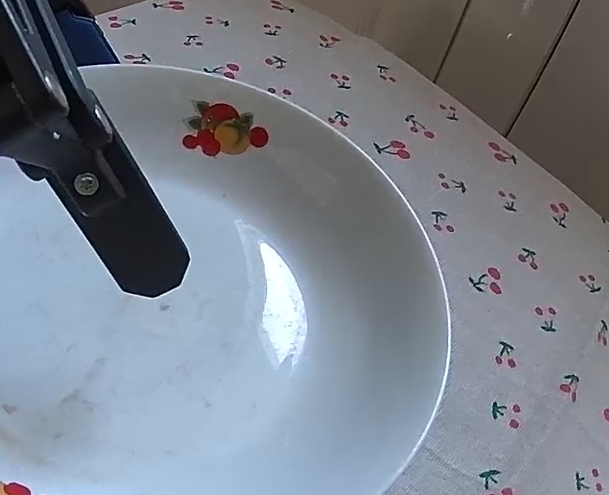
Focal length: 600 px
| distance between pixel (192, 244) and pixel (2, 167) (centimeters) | 7.2 |
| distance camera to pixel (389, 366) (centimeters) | 16.0 |
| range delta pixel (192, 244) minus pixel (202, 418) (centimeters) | 3.9 |
